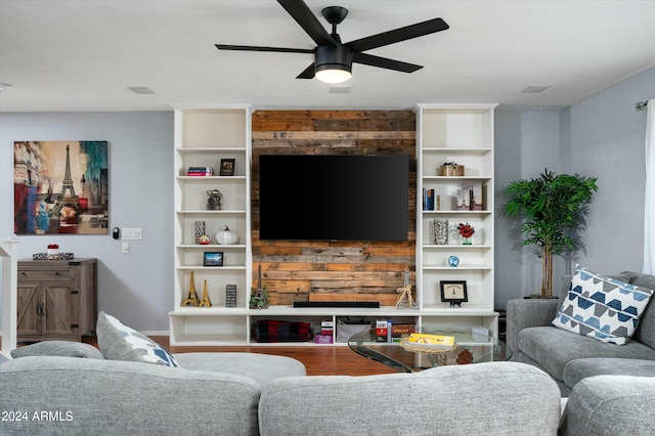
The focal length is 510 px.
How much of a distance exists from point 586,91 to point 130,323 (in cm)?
520

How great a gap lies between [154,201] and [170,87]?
1499 millimetres

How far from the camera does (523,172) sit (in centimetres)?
550

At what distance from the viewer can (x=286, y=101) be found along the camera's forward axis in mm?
5102

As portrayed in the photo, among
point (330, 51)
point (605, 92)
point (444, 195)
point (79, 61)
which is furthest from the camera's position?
point (444, 195)

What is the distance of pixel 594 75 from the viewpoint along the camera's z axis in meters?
4.12

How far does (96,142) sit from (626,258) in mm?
5301

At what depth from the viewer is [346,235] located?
5.32m

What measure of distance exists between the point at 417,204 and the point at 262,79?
213 centimetres

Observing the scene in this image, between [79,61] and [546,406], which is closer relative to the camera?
[546,406]

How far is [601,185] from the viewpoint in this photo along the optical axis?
461 centimetres

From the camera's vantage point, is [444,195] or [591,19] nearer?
[591,19]

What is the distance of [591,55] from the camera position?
3.62 meters

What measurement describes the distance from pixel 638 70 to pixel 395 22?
2.21 m

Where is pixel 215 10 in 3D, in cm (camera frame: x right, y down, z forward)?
(-63, -117, 287)

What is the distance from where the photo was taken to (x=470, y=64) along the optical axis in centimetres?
385

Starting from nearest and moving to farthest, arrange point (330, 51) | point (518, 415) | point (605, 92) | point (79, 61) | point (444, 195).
point (518, 415) → point (330, 51) → point (79, 61) → point (605, 92) → point (444, 195)

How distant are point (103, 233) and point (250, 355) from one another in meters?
3.48

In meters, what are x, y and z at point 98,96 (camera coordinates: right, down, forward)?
(-2.18, -1.16, 4.85)

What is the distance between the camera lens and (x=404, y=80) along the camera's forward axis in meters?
4.28

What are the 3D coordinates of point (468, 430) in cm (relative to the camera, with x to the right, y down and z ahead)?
(31, 47, 111)

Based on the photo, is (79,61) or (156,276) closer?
(79,61)

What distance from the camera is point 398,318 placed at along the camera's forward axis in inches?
211
